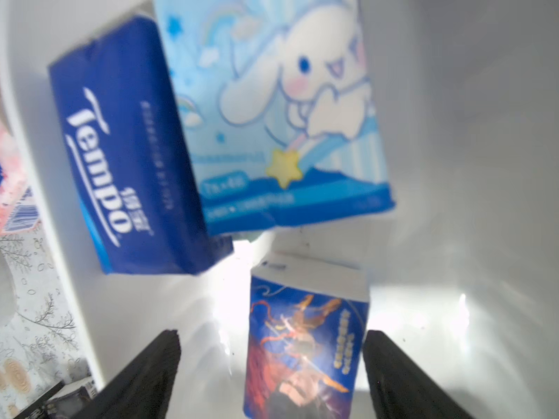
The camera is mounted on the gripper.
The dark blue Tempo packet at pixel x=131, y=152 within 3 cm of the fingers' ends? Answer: nope
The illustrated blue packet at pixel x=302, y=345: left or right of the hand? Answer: right
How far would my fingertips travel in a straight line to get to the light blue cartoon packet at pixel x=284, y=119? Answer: It's 8.1 cm.
